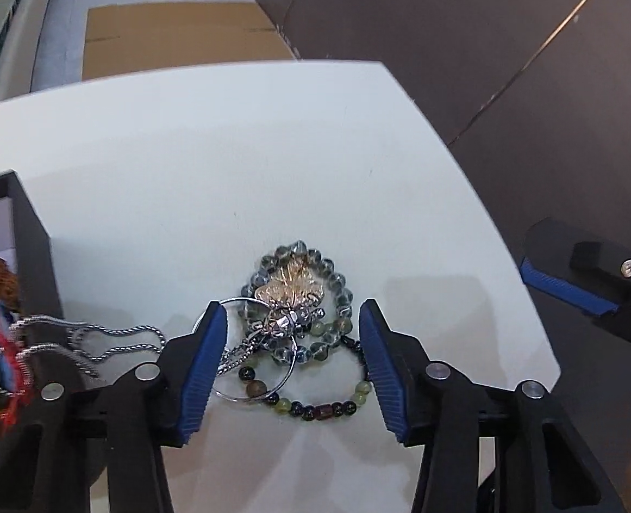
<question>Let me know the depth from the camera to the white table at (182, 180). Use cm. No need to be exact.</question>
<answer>I'd say 18 cm.</answer>
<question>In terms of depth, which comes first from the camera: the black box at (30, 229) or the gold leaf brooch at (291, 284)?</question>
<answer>That's the black box.</answer>
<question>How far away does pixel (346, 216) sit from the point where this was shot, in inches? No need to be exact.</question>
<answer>Close to 8 in.</answer>
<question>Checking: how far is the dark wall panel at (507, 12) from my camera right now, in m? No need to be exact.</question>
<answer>About 0.42 m from the camera.</answer>
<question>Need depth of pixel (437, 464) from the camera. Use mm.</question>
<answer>52 mm or so.</answer>
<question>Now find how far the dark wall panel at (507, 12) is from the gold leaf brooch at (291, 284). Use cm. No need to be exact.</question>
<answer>Approximately 65 cm.</answer>
